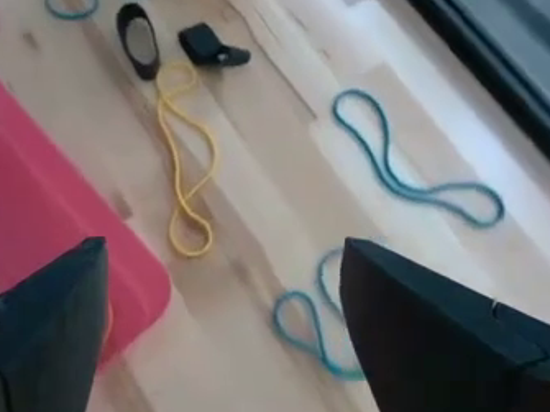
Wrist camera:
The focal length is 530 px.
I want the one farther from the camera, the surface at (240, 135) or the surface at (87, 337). The surface at (240, 135).
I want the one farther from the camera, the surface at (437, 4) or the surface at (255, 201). The surface at (437, 4).
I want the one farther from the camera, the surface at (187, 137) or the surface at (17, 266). The surface at (187, 137).
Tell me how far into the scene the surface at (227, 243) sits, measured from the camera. 0.335 m.
